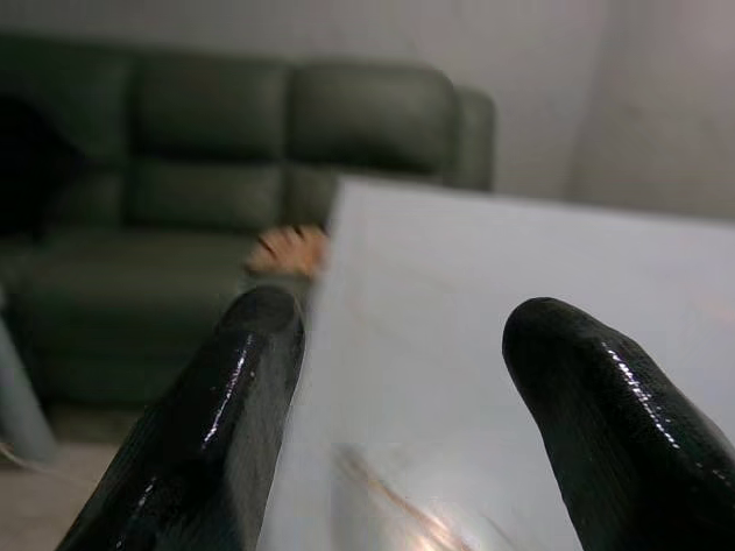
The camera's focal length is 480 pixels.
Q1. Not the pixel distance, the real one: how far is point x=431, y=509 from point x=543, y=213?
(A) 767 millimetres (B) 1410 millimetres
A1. A

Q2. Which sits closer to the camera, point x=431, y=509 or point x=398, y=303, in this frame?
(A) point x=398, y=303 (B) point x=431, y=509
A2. B

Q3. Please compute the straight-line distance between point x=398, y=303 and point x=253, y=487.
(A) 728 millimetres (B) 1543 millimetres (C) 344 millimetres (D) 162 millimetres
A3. C

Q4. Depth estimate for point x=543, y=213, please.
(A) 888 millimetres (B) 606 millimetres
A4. A

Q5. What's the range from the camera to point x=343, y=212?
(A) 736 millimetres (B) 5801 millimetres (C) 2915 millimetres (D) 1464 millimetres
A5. A

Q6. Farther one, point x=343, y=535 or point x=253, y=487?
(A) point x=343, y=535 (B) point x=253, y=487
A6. A

